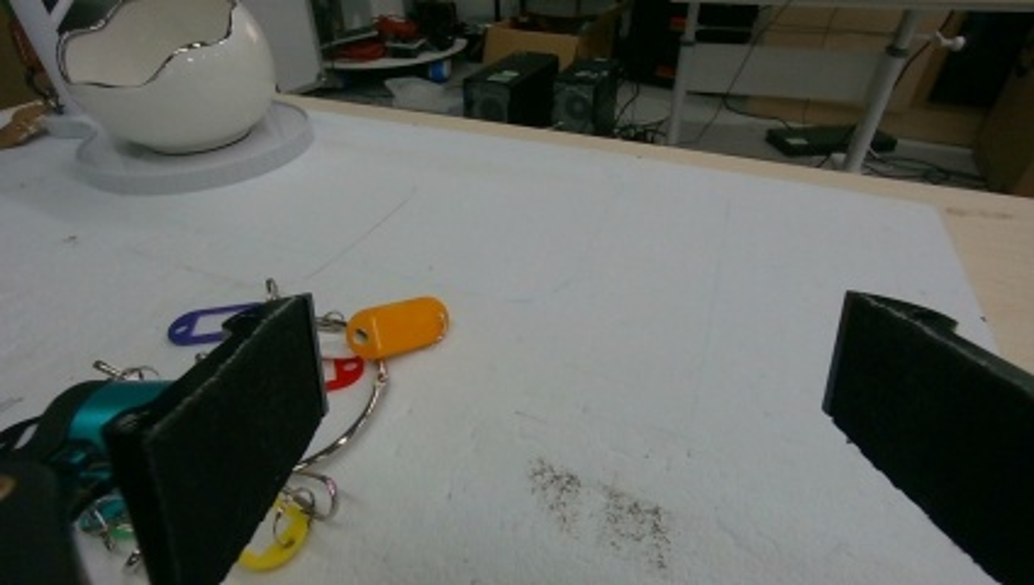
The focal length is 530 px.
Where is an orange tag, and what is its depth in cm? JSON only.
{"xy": [396, 327], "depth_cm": 22.7}
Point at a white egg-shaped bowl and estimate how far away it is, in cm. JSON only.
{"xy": [167, 69], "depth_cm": 33.3}
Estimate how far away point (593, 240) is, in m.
0.311
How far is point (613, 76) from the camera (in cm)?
178.8
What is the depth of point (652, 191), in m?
0.359
